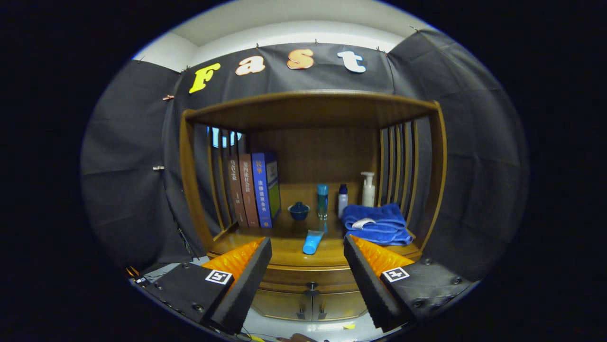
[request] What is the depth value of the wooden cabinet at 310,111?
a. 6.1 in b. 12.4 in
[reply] b
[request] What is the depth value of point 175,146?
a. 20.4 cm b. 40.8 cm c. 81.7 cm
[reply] c
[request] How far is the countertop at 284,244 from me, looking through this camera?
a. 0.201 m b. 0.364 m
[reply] b
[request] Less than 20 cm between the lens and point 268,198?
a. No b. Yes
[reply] a
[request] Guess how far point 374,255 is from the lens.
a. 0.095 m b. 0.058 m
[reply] a
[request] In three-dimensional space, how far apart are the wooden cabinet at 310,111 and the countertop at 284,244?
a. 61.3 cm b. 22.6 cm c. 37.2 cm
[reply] c
